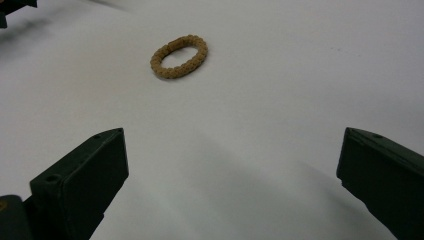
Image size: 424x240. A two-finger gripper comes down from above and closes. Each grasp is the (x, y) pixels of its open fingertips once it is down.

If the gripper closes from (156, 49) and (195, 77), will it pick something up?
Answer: Yes

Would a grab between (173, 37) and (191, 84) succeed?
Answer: Yes

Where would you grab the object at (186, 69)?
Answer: [[142, 75], [217, 43]]

